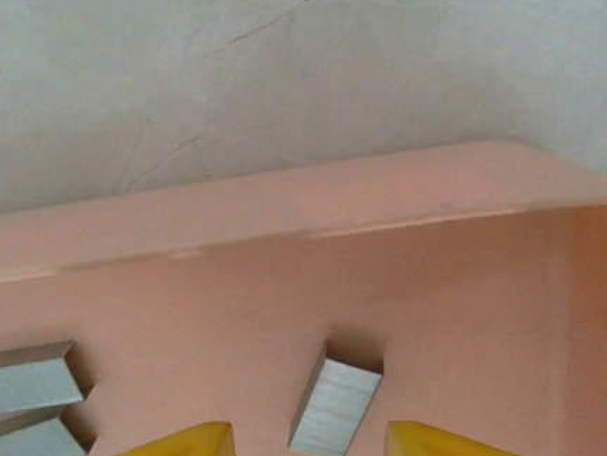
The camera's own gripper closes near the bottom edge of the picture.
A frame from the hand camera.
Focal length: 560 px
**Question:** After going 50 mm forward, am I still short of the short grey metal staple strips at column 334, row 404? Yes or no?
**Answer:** No.

